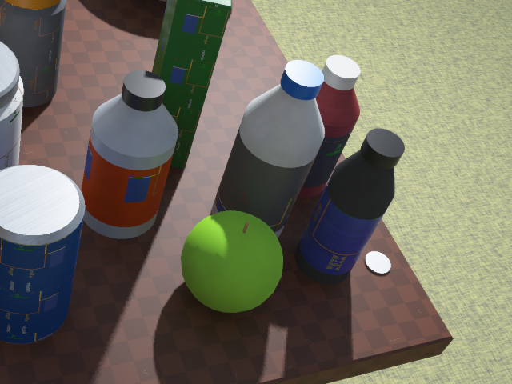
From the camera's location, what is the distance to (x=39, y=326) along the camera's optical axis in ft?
1.781

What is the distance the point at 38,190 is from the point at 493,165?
5.911ft

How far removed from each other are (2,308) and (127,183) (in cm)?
13.2

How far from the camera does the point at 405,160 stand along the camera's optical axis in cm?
203.6

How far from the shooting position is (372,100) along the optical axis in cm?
217.2

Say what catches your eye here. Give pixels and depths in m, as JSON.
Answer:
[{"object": "bottle", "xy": [274, 148], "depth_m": 0.591}]

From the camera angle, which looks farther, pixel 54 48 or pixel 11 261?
pixel 54 48

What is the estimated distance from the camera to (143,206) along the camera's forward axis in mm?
621

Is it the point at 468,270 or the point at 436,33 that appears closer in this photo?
the point at 468,270

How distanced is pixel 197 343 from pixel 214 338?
1.5 cm

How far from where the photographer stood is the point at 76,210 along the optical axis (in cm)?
49.3

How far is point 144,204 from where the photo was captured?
61.9 centimetres

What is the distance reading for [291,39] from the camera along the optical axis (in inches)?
89.18

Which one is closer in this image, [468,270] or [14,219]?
[14,219]

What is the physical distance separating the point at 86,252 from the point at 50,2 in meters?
0.204

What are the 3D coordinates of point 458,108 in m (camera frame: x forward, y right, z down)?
(2.256, 0.581, -0.240)

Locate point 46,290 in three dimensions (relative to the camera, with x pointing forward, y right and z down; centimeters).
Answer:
(51.4, -13.7, 6.5)

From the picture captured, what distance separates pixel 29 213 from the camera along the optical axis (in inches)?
18.98
